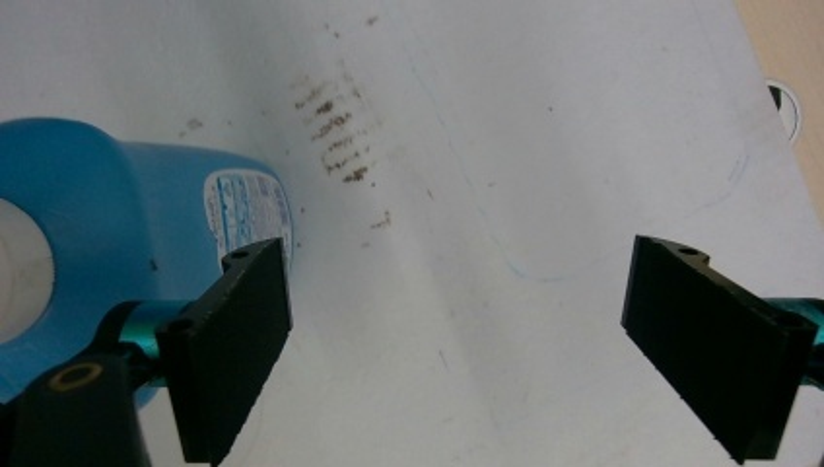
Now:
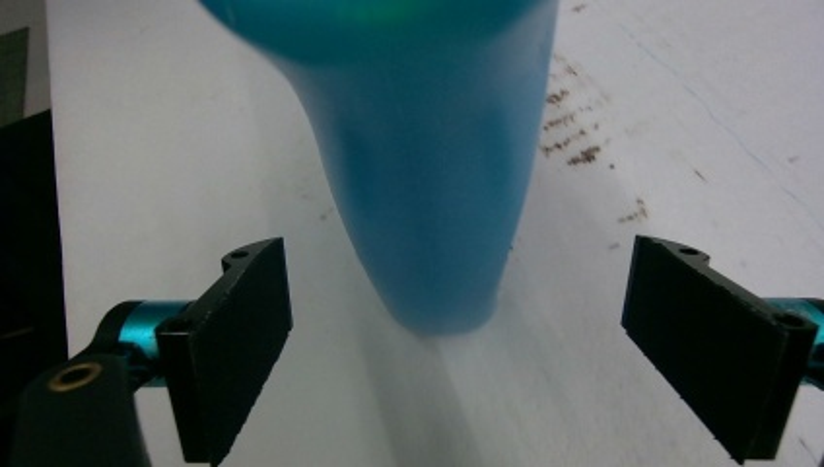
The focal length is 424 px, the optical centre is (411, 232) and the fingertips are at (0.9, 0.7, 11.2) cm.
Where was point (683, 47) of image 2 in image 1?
[446, 75]
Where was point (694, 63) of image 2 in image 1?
[450, 93]
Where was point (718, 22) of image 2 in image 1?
[478, 51]
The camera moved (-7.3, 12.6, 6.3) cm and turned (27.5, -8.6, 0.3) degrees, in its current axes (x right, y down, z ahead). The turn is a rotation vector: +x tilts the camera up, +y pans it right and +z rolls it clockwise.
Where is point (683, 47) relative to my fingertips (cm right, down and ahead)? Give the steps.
In image 1: (446, 75)
Lens distortion: small
Corrected for the turn = (446, 75) rotated by (-27.5, 8.6, -0.3) degrees = (508, 284)
Shift in y = 284 - 47 = 237 px
Pixels from centre = 284 - 232 = 52 px
Depth = (focal length · move down - pixels from centre · move ahead) / shift = (424 · 12.6 - 52 · 6.3) / 237 = (5342.4 - 327.6) / 237 = 5014.8 / 237 = 21.2 cm
Right of the camera ≈ 13.8 cm
Down from the camera ≈ -9.3 cm
From the fingertips = (right, down, depth) - fingertips = (13.8, -9.3, 21.2) - (0.9, 0.7, 11.2) = (12.9, -10.0, 10.0) cm
Is that point where the fingertips would close? no
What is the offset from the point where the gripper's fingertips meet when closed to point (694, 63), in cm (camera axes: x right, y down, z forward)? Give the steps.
In image 1: (450, 93)
Lens distortion: small
Corrected for the turn = (450, 93) rotated by (-27.5, 8.6, -0.3) degrees = (514, 301)
Shift in y = 301 - 63 = 238 px
Pixels from centre = 301 - 232 = 69 px
Depth = (focal length · move down - pixels from centre · move ahead) / shift = (424 · 12.6 - 69 · 6.3) / 238 = (5342.4 - 434.7) / 238 = 4907.7 / 238 = 20.6 cm
Right of the camera ≈ 13.9 cm
Down from the camera ≈ -8.3 cm
From the fingertips = (right, down, depth) - fingertips = (13.9, -8.3, 20.6) - (0.9, 0.7, 11.2) = (13.0, -9.0, 9.4) cm
Is that point where the fingertips would close? no
